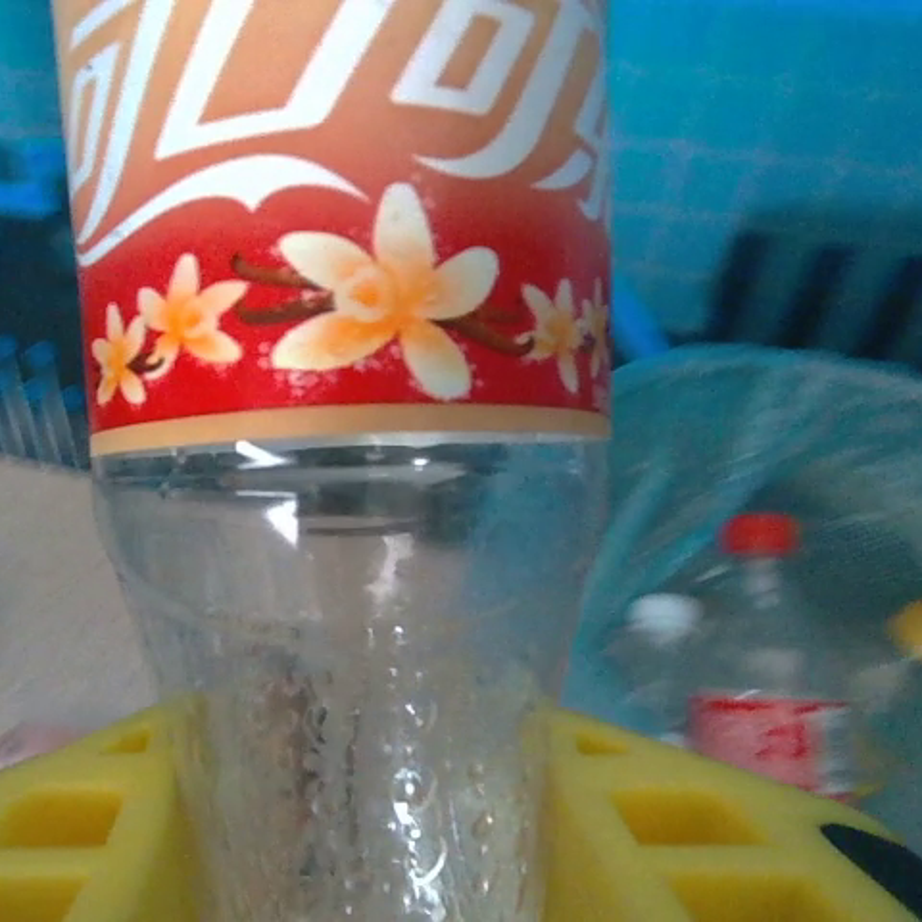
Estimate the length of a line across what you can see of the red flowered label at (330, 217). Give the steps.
True span ≈ 5.7 cm
Endpoints: (74, 227), (605, 208)
Span in the image = √((605 − 74)² + (227 − 208)²) = 531 px
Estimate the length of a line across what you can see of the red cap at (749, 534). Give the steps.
True span ≈ 3.9 cm
Endpoints: (721, 534), (798, 534)
Span in the image = 798 − 721 = 77 px
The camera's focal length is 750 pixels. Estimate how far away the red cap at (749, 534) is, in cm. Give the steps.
Depth = focal length × true span ÷ span in the image = 750 × 3.9 ÷ 77 = 38.0 cm
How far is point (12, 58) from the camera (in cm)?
46.0
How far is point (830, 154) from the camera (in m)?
0.378
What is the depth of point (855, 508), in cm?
35.5
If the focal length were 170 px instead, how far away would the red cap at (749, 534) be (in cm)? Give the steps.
Depth = focal length × true span ÷ span in the image = 170 × 3.9 ÷ 77 = 8.6 cm
